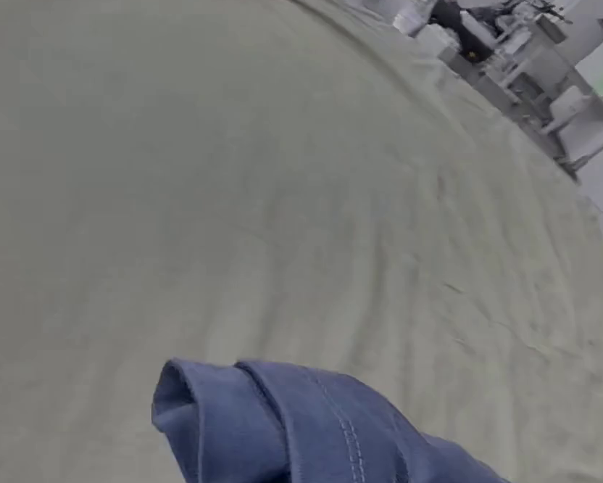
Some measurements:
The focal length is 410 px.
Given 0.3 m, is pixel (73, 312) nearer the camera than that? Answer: Yes
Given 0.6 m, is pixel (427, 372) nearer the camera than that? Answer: Yes
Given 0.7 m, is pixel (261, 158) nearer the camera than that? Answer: Yes
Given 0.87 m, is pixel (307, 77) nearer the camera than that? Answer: Yes
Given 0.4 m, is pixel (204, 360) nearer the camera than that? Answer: Yes
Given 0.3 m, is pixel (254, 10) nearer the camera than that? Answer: No
